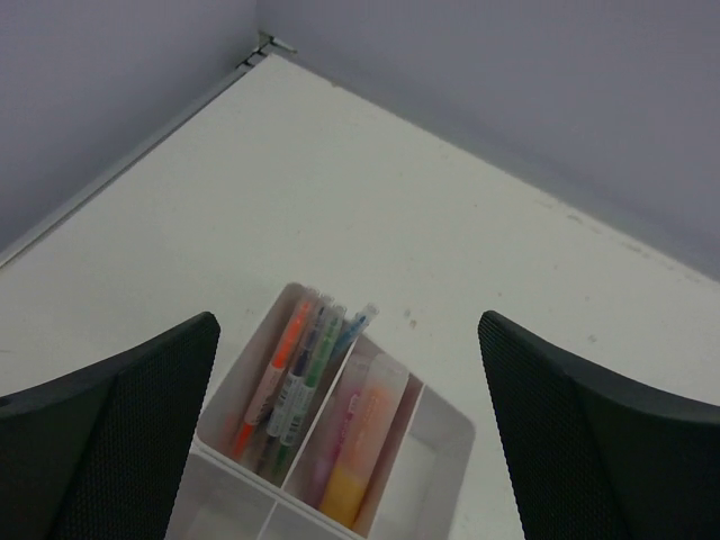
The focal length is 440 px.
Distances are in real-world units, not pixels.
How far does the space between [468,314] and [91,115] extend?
0.395m

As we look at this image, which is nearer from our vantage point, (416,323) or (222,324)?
(222,324)

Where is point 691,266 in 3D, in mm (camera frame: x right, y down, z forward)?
(378, -9, 505)

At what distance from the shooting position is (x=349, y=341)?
0.806 feet

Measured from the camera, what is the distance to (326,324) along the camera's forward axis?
243mm

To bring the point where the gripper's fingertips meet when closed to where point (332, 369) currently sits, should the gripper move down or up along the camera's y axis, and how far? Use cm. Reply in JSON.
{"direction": "down", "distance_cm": 3.0}

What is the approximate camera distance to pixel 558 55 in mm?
434

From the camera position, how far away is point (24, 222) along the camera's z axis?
388mm

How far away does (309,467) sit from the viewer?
27.9 centimetres

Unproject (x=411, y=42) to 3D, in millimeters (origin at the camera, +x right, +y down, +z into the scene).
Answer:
(50, -262, 494)

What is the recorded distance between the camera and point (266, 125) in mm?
479

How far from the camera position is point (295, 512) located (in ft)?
0.663

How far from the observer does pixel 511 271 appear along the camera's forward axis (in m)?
0.444

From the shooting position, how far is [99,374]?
0.096 metres

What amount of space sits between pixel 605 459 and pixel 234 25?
23.47 inches

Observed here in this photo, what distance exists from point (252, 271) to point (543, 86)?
0.358 meters

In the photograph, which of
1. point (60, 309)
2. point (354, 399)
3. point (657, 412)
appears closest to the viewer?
point (657, 412)

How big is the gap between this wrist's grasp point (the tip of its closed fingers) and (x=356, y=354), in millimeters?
109

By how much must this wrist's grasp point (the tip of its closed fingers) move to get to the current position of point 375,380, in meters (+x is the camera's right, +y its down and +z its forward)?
(0.013, 0.037, 0.101)

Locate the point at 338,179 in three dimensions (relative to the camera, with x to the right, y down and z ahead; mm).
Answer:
(-30, -99, 460)

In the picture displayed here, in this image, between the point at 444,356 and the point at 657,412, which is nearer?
the point at 657,412

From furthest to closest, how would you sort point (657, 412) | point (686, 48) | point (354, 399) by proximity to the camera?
point (686, 48), point (354, 399), point (657, 412)

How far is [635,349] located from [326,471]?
12.97 inches

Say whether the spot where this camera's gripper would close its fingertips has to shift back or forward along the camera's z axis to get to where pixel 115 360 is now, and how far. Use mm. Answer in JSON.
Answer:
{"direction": "back", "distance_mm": 43}

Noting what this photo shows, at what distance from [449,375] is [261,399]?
0.174m

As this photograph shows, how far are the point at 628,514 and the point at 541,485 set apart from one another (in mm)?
32

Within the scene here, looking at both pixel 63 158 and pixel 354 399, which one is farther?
pixel 63 158
